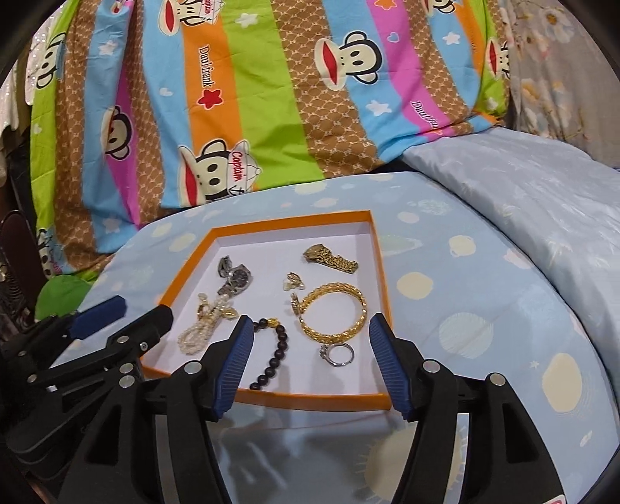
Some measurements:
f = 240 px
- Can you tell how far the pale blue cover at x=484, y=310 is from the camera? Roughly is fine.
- approx. 17cm
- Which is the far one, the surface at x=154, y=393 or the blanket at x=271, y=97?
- the blanket at x=271, y=97
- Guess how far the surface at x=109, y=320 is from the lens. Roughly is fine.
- approx. 13cm
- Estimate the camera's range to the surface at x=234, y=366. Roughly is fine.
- approx. 9cm
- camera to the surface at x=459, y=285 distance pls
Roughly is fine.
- approx. 19cm
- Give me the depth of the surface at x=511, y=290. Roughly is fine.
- approx. 17cm
